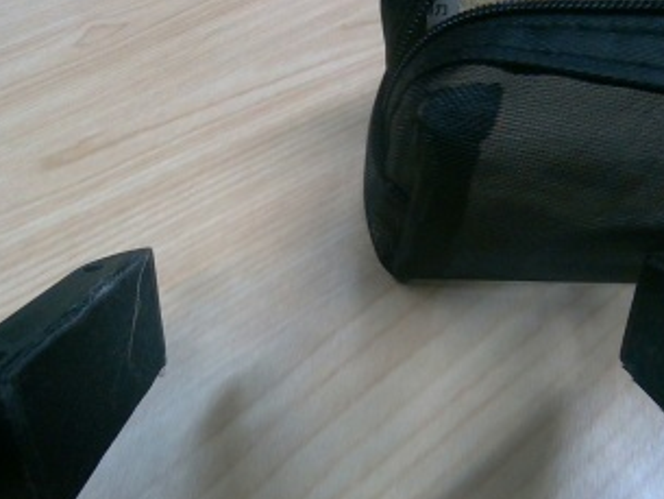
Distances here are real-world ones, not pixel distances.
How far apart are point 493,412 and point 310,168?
0.282ft

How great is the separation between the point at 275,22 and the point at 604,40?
0.151 meters

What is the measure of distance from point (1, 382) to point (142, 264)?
29mm

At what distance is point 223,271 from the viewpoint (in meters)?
0.129

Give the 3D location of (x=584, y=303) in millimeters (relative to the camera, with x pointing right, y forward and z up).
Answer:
(65, 119, -14)

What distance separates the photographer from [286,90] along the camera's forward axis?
16.6 centimetres

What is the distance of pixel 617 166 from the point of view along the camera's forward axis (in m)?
0.076

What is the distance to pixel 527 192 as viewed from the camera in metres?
0.082

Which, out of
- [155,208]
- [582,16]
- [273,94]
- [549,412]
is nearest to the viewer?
[582,16]

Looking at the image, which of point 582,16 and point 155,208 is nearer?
point 582,16

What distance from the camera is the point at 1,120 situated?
0.538ft

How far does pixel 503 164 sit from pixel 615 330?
6.5cm

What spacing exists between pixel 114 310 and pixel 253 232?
65 mm

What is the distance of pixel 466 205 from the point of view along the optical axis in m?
0.083

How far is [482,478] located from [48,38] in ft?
0.703

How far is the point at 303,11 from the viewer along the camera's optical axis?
0.190 metres

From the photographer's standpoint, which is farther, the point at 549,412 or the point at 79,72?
the point at 79,72

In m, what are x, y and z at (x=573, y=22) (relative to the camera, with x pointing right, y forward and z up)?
(0.033, 0.063, 0.031)

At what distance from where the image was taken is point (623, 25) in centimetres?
6.1

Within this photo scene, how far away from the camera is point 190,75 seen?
0.172 metres

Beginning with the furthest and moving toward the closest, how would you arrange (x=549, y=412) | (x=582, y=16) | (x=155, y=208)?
(x=155, y=208)
(x=549, y=412)
(x=582, y=16)

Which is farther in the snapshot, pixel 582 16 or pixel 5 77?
pixel 5 77

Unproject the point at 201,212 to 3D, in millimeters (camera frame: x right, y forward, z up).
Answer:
(-38, 139, 11)
